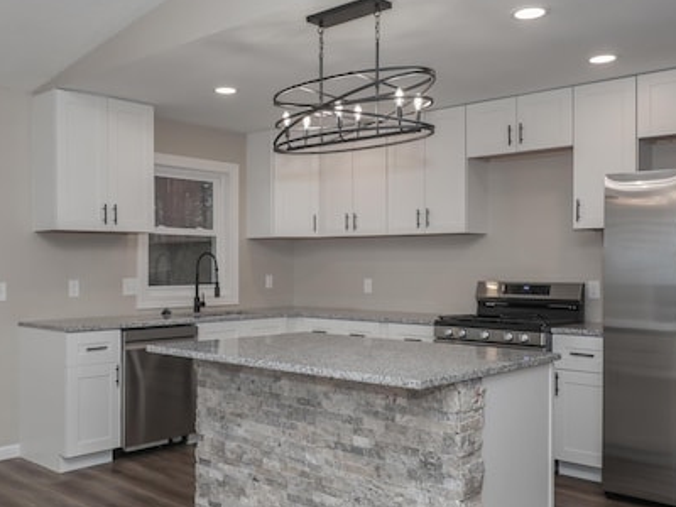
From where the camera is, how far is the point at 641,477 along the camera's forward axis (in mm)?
3990

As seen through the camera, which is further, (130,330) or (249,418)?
(130,330)

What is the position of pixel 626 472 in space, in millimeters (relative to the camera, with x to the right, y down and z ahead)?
(1508, 1145, 4040)

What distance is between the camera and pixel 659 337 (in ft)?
12.9

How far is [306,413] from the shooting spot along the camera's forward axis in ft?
10.2

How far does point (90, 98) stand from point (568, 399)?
3.53 meters

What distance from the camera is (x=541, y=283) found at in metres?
5.08

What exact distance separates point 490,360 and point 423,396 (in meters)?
0.33

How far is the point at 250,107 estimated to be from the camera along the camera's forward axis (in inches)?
207

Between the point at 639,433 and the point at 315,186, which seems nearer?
the point at 639,433

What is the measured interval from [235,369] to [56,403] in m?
1.72

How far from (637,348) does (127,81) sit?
3.31 meters

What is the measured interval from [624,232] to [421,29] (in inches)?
60.9

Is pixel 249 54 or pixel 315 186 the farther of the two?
pixel 315 186

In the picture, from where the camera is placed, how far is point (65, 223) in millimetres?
4717

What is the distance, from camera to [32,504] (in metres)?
3.88

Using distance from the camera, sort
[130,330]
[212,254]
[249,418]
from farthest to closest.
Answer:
[212,254] > [130,330] > [249,418]

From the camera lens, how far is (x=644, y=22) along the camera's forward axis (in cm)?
347

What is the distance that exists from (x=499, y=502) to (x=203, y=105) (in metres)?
3.41

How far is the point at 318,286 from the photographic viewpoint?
6548mm

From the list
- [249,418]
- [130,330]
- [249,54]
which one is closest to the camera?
[249,418]

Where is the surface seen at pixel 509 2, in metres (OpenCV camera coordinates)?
(0.73, -1.07, 3.19)

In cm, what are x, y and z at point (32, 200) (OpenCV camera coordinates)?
(-203, -35, 490)
